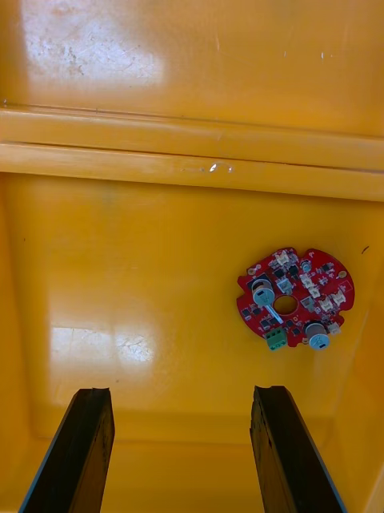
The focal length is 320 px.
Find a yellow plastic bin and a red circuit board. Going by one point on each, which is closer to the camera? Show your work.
Yellow plastic bin: pixel (134, 179), depth: about 17.3 cm
Red circuit board: pixel (327, 287), depth: about 24.6 cm
Compare the depths: 17.3 < 24.6
Answer: yellow plastic bin
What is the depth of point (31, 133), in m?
0.16
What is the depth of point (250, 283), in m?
0.25
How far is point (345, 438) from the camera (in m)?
0.30
